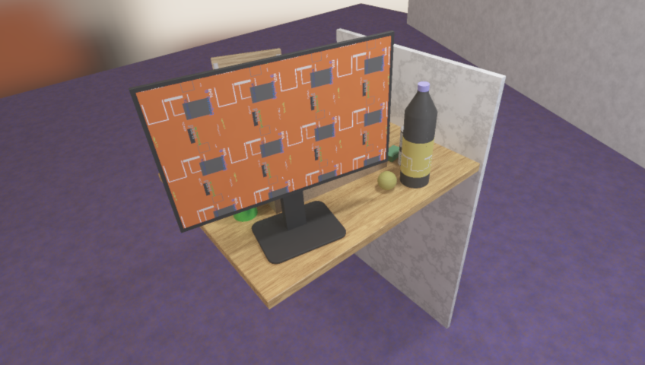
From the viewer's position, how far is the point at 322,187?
1.187 meters

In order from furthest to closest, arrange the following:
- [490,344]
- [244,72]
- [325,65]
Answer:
1. [490,344]
2. [325,65]
3. [244,72]

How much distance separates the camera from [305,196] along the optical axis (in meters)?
1.167

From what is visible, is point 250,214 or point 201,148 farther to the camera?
point 250,214

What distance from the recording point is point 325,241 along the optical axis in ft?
3.370

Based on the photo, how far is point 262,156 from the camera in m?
0.896

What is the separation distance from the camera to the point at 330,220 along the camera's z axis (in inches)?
42.86

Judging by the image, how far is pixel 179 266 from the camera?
86.60 inches

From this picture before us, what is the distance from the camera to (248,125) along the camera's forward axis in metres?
0.840

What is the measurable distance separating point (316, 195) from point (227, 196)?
34.2cm

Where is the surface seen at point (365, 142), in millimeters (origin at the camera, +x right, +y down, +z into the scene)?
(109, -101, 1017)

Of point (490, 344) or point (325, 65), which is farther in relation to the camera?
point (490, 344)

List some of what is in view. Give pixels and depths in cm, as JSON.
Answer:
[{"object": "bottle", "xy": [418, 138], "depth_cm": 109.7}, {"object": "ball", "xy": [386, 180], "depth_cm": 116.2}, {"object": "monitor", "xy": [271, 137], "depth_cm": 88.1}]

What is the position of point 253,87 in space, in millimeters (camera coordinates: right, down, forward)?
(-138, -190, 803)

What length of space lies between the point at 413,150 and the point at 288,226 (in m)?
0.406

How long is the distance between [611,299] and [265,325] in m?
1.624

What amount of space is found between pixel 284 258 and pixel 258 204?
149 millimetres

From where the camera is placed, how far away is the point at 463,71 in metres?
1.192
